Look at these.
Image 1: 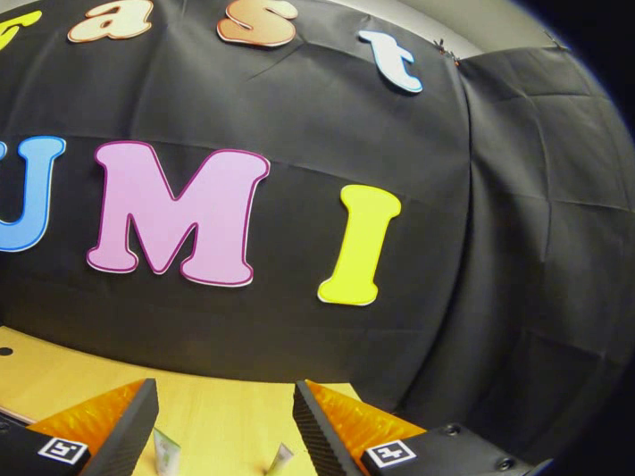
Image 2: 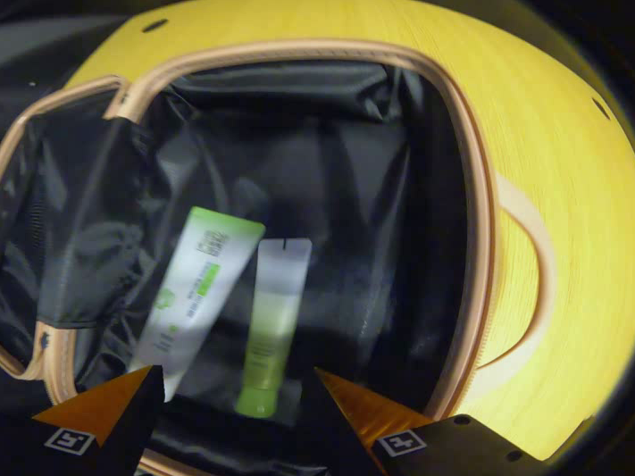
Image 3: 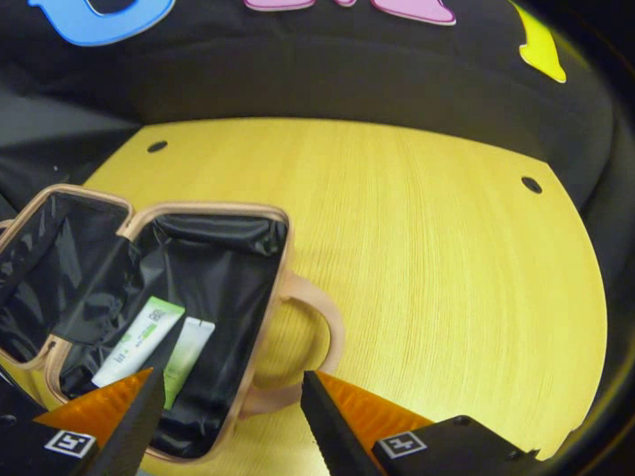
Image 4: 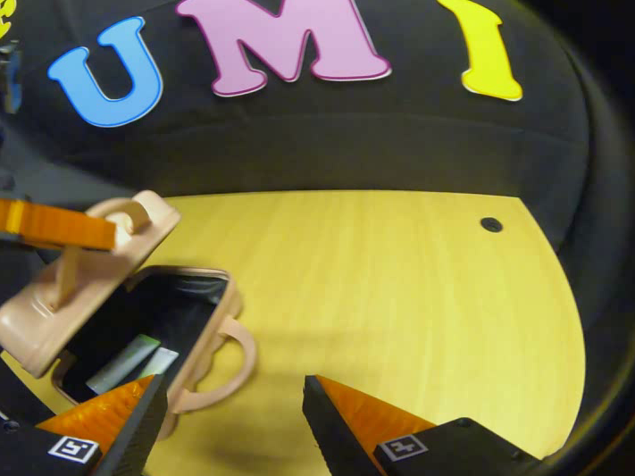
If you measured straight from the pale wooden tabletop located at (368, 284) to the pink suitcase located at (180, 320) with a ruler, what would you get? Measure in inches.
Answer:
About 13.0 inches
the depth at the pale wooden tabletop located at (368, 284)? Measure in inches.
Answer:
About 19.2 inches
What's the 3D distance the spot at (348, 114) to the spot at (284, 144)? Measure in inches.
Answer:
About 6.9 inches
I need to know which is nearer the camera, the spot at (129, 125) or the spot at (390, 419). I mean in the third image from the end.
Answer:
The spot at (390, 419)
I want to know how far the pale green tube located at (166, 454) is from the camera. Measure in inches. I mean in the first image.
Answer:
About 9.7 inches
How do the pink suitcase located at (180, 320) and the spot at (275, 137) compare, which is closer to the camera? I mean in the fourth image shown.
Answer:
The pink suitcase located at (180, 320)
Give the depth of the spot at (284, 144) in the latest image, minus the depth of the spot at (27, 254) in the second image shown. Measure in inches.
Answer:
18.2 inches
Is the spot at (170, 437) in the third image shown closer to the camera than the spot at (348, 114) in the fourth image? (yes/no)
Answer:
Yes
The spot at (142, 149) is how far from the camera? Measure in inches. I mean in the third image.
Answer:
About 23.8 inches
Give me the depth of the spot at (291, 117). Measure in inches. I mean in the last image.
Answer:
About 22.7 inches
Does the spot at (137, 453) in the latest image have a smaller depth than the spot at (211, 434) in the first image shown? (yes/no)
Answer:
Yes
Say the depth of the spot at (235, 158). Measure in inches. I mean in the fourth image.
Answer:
About 26.7 inches
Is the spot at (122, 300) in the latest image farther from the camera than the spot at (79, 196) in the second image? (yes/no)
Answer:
Yes
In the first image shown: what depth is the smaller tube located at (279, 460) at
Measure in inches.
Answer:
About 12.3 inches
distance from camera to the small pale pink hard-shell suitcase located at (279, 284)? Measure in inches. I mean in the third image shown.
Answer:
About 11.1 inches
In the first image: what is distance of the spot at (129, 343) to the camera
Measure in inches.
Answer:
About 21.3 inches
